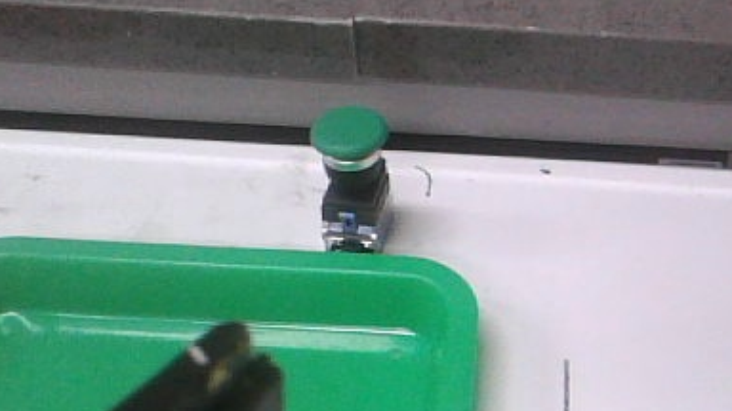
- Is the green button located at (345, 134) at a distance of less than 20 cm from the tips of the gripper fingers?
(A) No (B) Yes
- (A)
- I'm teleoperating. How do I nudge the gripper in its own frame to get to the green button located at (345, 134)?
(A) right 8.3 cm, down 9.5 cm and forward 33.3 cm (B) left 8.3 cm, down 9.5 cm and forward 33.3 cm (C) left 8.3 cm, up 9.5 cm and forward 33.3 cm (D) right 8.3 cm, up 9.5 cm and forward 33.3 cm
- (B)
